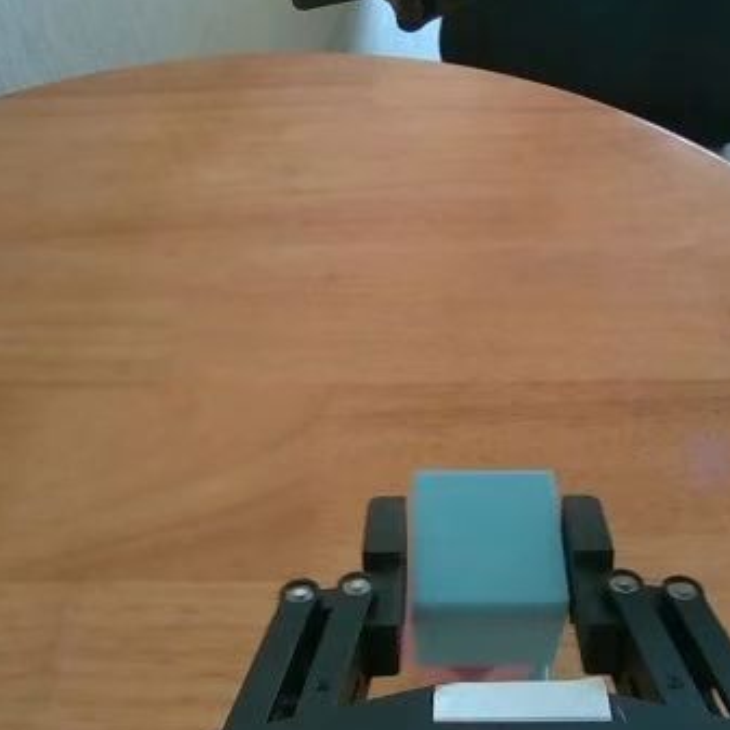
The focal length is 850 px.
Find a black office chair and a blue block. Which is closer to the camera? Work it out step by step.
Black office chair: at (659, 18), depth ≈ 104.9 cm
Blue block: at (486, 557), depth ≈ 16.0 cm
Compare the depths: 16.0 < 104.9
Answer: blue block
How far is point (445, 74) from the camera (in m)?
0.45
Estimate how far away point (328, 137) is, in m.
0.42
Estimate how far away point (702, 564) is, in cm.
25.7
